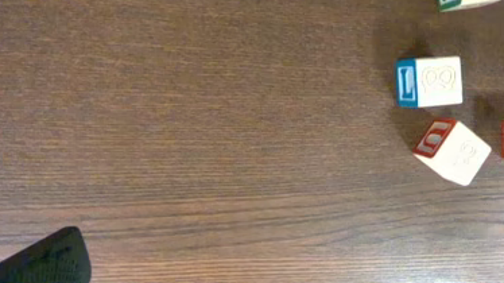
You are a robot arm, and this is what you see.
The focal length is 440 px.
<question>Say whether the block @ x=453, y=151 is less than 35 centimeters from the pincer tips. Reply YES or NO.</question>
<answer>YES.</answer>
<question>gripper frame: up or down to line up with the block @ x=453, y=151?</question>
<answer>Down.</answer>
